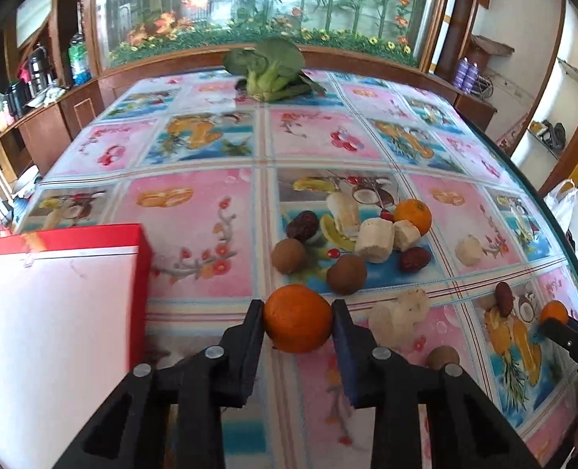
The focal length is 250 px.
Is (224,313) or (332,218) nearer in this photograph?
(224,313)

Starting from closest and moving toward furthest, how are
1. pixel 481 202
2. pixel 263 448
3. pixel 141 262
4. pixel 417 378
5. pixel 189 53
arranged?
pixel 417 378 < pixel 263 448 < pixel 141 262 < pixel 481 202 < pixel 189 53

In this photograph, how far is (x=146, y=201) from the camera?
0.609ft

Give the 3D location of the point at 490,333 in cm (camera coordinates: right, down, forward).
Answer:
(15.7, 7.6, 13.0)

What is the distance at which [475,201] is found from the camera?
0.762ft

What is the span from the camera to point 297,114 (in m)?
0.305

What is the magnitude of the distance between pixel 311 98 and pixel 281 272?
323 millimetres

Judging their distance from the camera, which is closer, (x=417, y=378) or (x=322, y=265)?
(x=417, y=378)

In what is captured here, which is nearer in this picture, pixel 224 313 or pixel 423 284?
pixel 224 313

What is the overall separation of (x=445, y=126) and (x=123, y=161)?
0.542 metres

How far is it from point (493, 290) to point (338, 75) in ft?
1.589

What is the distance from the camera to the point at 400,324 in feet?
0.375

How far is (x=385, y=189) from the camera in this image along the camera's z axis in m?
0.218

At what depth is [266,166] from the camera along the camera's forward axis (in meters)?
0.222

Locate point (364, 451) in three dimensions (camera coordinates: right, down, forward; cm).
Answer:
(3.9, 11.5, 8.6)

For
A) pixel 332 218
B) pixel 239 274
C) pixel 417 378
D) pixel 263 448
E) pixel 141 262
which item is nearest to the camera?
pixel 417 378

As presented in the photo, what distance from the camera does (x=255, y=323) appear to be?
9.5 cm

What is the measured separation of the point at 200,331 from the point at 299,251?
0.249ft

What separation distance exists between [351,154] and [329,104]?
0.506ft

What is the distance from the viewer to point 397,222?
0.166 meters

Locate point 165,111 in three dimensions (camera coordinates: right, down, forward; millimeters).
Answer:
(-186, -188, 303)

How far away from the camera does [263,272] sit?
15.5 centimetres

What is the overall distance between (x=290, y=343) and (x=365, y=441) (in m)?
0.075
